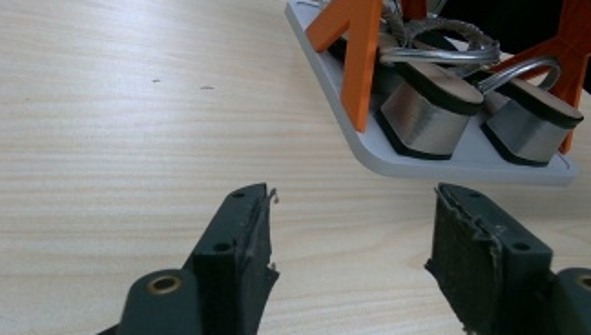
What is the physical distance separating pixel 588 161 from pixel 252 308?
48.6 cm

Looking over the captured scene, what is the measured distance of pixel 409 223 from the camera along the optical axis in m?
0.246

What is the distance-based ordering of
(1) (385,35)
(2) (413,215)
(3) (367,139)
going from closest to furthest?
(2) (413,215) → (3) (367,139) → (1) (385,35)

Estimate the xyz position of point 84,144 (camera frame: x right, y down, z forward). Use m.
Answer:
(-0.108, -0.011, 0.209)

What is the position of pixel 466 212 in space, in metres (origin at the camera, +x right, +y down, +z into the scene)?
(0.038, 0.010, 0.085)

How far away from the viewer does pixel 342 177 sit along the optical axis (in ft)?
0.846

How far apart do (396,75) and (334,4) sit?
80mm

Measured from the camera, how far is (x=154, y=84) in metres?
0.265

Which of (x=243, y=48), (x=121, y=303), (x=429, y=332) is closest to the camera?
(x=121, y=303)

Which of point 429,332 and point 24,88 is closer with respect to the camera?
point 429,332

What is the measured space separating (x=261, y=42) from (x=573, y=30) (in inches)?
11.47

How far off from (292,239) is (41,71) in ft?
0.577

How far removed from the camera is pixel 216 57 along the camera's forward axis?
316mm

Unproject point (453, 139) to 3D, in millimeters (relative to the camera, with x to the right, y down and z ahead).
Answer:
(113, -20, 277)

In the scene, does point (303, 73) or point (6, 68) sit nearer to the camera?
point (6, 68)

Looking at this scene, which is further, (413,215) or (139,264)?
(413,215)

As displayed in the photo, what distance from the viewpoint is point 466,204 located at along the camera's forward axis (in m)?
0.088

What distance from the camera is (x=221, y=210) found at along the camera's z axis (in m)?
0.088

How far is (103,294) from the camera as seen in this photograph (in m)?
0.156

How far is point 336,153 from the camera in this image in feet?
0.903

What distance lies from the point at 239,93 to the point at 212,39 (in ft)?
0.246

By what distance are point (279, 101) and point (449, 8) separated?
4.639 ft

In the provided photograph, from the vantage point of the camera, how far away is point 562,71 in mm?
369
